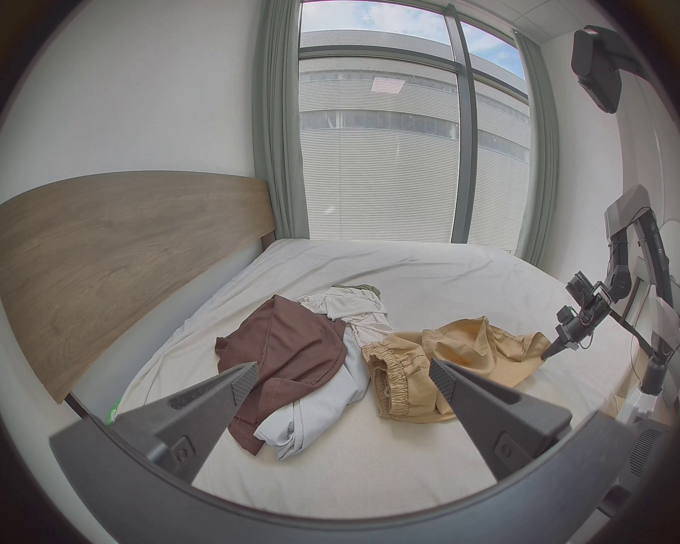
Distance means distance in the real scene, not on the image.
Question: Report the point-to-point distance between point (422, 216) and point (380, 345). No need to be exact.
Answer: The estimated distance from point (380, 345) to point (422, 216) is 56 inches.

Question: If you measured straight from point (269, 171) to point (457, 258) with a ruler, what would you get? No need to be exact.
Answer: Measured point to point, point (269, 171) and point (457, 258) are 56 inches apart.

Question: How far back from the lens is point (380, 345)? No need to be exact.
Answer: The distance from the camera to point (380, 345) comes out to 13 inches.

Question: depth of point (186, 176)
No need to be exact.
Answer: Point (186, 176) sits 20 inches from the camera.

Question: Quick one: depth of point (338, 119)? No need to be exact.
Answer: The range from the camera to point (338, 119) is 46 inches.

